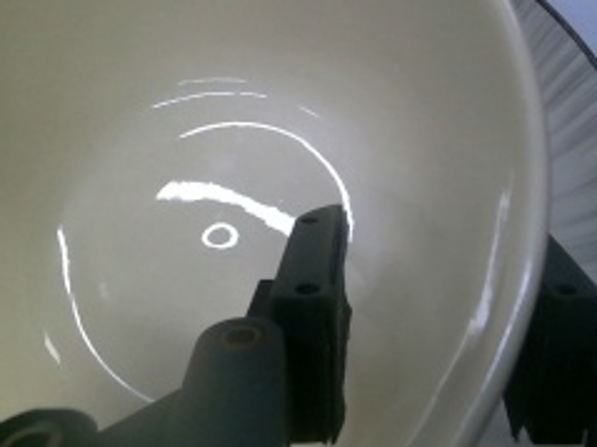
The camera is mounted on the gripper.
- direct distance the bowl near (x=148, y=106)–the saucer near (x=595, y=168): 4.5 inches
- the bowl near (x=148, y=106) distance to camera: 6.0 inches
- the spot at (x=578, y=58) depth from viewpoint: 4.3 inches
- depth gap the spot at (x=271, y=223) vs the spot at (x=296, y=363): 2.5 inches
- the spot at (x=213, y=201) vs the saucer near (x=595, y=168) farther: The spot at (x=213, y=201)
